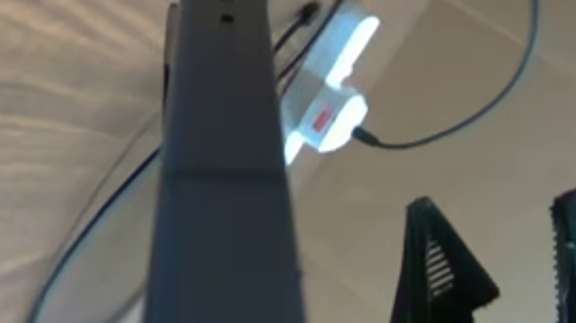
Q: Quick one: depth of point (353, 249), in cm? A rough figure will do.
A: I'd estimate 98 cm.
Q: Quick one: depth of point (472, 285), in cm? A rough figure will do.
A: I'd estimate 41 cm.
Q: Quick one: depth of point (256, 132), in cm? A rough figure will do.
A: I'd estimate 9 cm.
Q: Quick one: depth of point (358, 245), in cm? A rough figure will do.
A: I'd estimate 98 cm.
Q: Quick one: depth of point (126, 160), in cm? A rough figure will do.
A: I'd estimate 37 cm.
Q: Quick one: depth of point (79, 126), in cm? A rough figure will do.
A: I'd estimate 30 cm.
Q: Estimate depth: point (35, 145). [cm] A rough figure will do.
A: About 27 cm from the camera.
Q: How far is point (472, 285) away from point (79, 126), in cm? A rough figure will do.
A: I'd say 24 cm.
